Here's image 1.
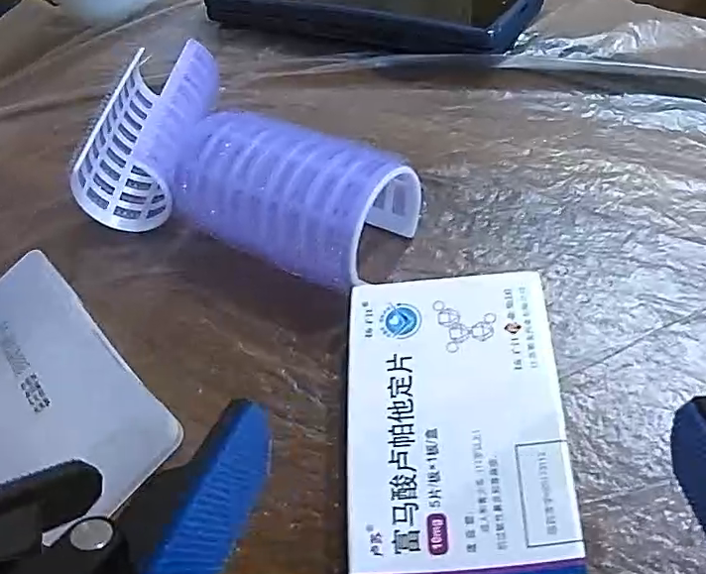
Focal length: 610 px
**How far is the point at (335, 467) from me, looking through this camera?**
15.7 cm

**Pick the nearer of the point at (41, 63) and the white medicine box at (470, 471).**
The white medicine box at (470, 471)

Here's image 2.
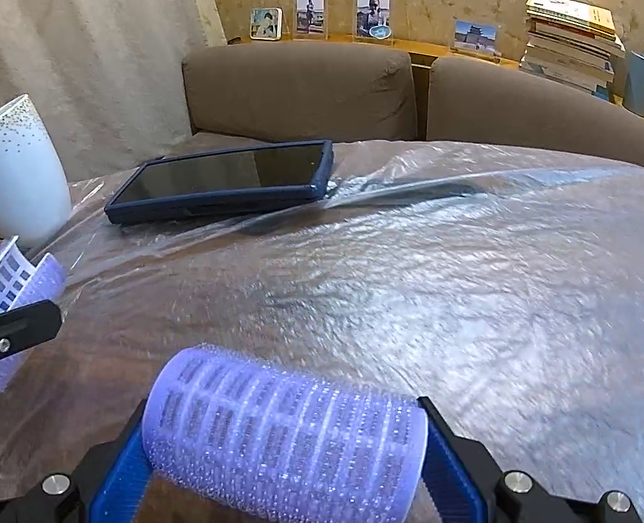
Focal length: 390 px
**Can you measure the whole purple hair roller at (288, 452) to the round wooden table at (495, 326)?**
12.1 cm

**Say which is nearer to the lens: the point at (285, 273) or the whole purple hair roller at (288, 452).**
The whole purple hair roller at (288, 452)

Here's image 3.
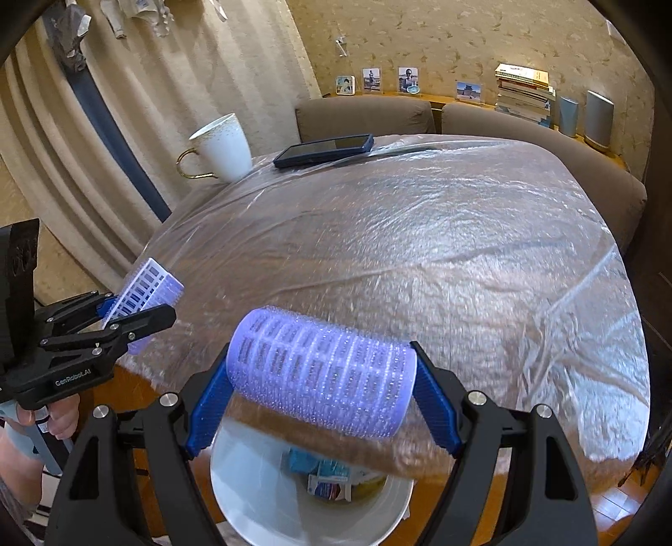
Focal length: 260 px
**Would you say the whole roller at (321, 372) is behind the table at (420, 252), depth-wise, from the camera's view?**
No

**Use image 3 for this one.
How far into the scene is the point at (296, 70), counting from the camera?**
126.5 cm

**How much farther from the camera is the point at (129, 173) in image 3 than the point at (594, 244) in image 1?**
82.1 cm

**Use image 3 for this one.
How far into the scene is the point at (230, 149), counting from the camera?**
39.4 cm

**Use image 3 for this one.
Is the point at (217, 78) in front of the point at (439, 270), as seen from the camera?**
No

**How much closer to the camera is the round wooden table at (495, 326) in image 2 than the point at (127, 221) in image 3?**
94.5 cm

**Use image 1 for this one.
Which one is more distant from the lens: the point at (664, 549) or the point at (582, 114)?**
The point at (582, 114)

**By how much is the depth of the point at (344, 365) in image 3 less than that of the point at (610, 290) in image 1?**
7.9 cm

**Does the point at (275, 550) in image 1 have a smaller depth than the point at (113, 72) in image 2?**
Yes

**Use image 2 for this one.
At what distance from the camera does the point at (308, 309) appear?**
18.9 cm

